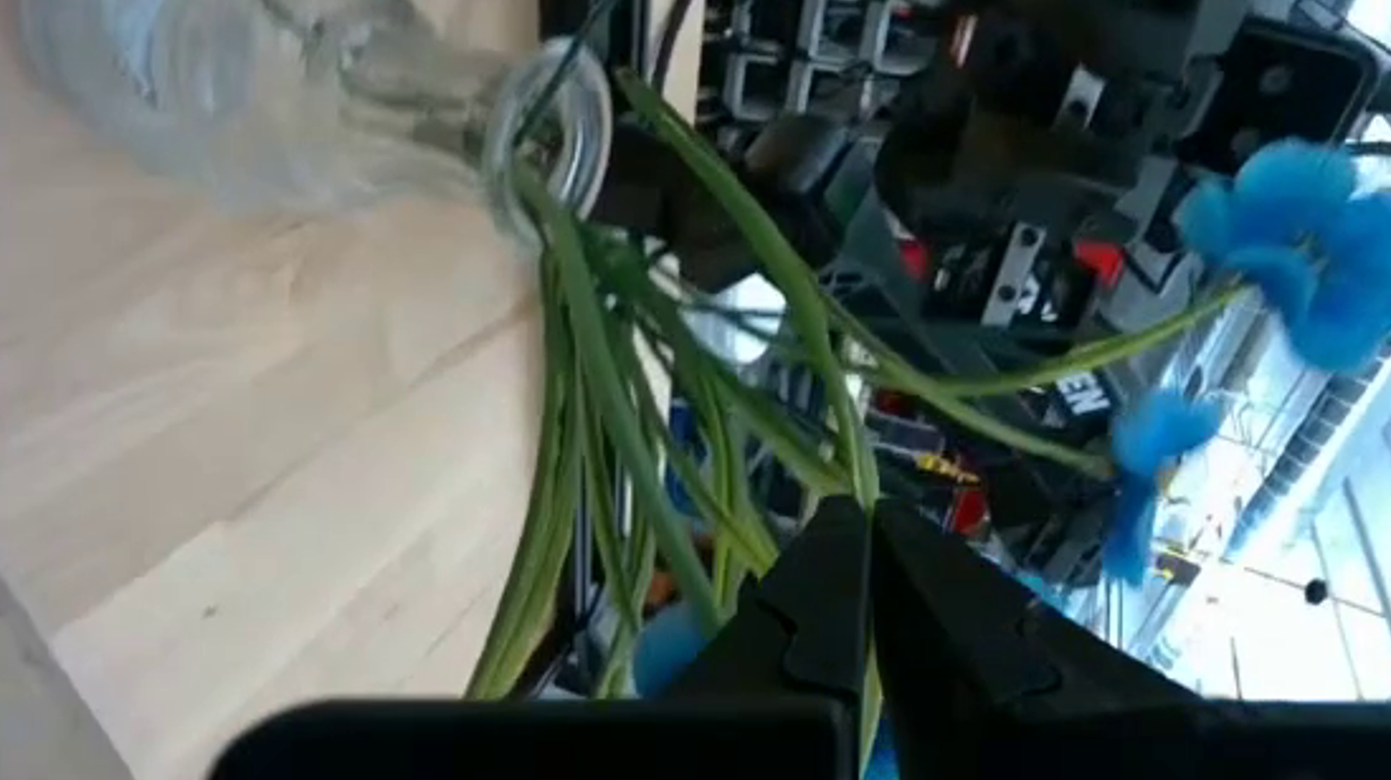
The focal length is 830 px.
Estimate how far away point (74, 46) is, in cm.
20.5
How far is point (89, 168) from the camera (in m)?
0.223
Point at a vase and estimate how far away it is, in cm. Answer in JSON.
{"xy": [239, 51], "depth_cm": 20.4}
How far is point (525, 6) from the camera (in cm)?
37.9
